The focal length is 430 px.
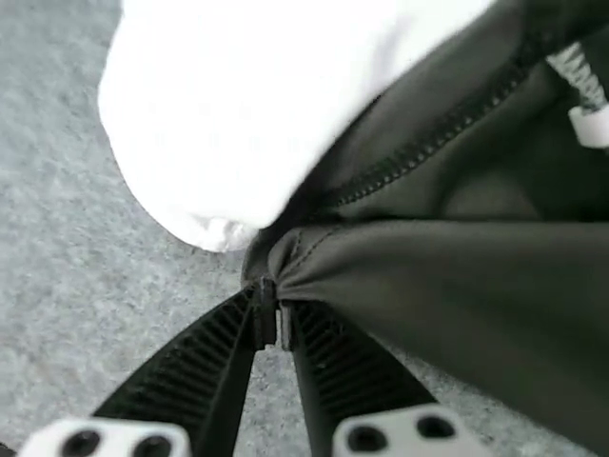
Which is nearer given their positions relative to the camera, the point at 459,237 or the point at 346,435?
the point at 346,435

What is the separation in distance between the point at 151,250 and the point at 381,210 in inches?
3.32

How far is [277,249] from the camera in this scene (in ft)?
0.444

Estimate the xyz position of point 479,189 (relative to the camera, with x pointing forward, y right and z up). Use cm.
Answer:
(13.2, 5.6, 1.0)

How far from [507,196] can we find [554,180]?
0.013m

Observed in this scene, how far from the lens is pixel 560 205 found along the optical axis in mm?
130

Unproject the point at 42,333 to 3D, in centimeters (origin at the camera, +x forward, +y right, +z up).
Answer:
(17.6, -10.2, -4.5)

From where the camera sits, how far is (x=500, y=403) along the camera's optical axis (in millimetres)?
146

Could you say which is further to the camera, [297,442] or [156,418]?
[297,442]

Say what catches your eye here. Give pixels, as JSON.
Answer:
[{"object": "white shirt", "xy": [246, 105]}]

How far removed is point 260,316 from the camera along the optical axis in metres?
0.120

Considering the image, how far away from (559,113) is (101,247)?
15.7 cm

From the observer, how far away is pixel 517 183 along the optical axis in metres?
0.130

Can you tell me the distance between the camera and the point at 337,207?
0.138 metres

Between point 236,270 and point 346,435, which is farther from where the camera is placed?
point 236,270

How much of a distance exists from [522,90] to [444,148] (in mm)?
25

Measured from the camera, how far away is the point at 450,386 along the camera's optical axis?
0.487ft

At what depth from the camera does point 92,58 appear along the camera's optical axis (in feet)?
0.481
